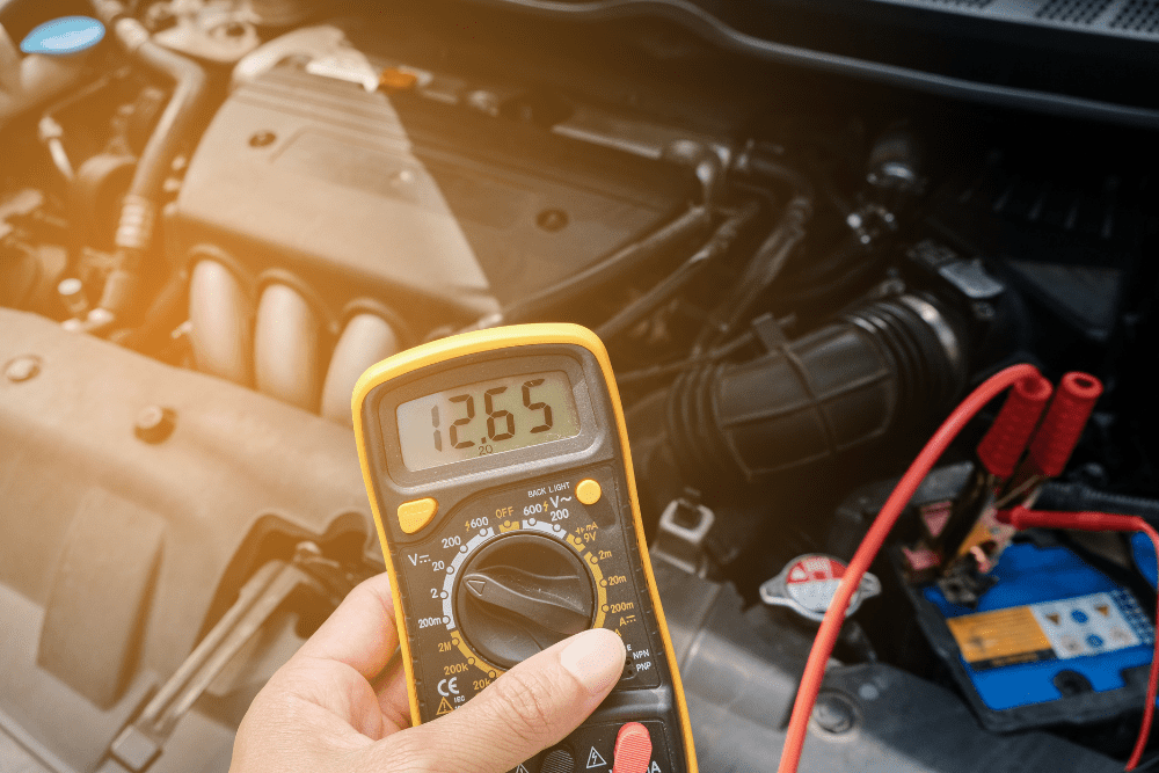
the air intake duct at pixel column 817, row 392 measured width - 84 mm
